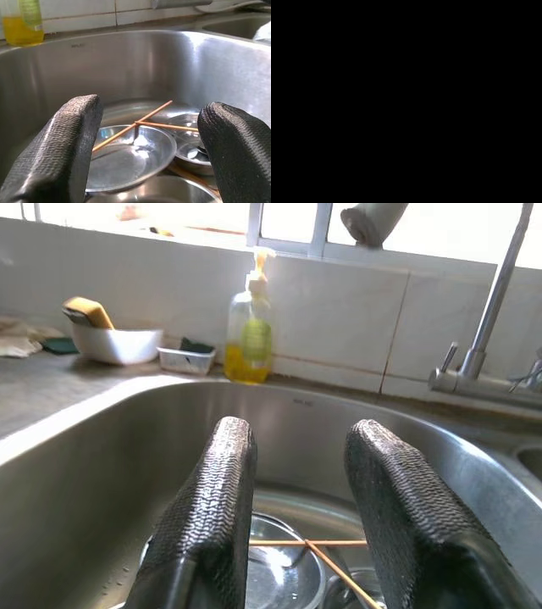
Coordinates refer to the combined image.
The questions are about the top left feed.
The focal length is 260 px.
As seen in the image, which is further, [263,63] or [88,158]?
[263,63]

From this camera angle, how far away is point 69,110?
0.261ft

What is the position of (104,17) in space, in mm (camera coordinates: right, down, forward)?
(-73, -199, 591)

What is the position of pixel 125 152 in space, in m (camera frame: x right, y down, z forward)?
(-0.017, 0.083, 0.427)

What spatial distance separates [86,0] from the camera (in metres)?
0.555

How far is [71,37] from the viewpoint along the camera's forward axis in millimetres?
518

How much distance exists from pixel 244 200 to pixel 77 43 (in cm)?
49.6

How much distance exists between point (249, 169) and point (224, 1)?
2.686ft

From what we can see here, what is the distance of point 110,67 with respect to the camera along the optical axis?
0.563 meters

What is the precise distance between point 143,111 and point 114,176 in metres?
0.217

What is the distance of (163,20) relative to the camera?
25.68 inches

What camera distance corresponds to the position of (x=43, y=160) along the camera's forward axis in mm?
62

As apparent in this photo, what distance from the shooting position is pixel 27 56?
0.463 meters

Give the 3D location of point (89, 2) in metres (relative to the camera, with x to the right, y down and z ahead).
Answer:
(-0.104, -0.225, 0.560)

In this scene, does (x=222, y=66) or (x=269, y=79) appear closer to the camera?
(x=269, y=79)

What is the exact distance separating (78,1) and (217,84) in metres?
0.347

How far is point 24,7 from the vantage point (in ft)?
1.430

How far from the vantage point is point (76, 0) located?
544mm

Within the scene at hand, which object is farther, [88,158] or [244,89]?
[244,89]

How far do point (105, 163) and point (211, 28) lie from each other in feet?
1.436

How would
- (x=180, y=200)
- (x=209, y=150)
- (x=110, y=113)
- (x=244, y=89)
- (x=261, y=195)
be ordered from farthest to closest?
(x=110, y=113) > (x=244, y=89) > (x=180, y=200) > (x=209, y=150) > (x=261, y=195)

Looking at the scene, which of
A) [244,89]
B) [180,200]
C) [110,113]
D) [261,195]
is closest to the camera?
[261,195]

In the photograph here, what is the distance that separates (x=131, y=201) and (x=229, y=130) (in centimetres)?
27.8
